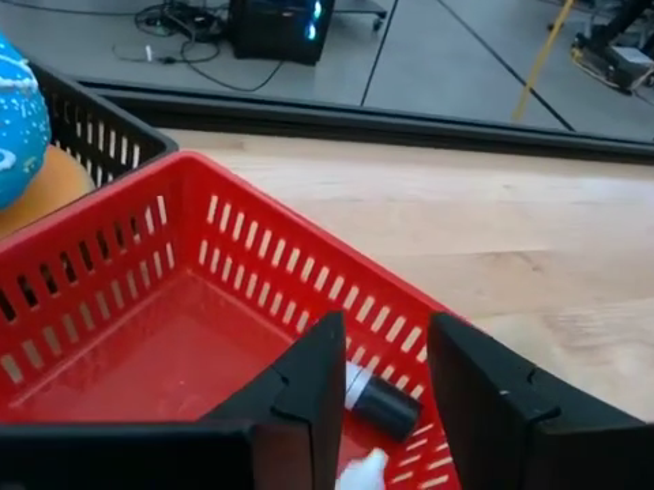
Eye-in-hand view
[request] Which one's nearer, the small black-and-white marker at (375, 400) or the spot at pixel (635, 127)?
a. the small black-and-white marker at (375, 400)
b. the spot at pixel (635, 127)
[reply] a.
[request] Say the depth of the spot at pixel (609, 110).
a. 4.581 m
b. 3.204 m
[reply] b.
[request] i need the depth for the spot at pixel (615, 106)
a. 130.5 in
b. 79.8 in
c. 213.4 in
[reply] a.
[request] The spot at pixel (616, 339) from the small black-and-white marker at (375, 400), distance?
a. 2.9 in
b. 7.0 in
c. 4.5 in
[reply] b.
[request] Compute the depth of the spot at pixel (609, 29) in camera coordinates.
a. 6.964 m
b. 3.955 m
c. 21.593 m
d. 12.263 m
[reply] b.
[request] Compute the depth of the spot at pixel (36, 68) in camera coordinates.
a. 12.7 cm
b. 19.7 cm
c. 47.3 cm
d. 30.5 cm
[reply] b.
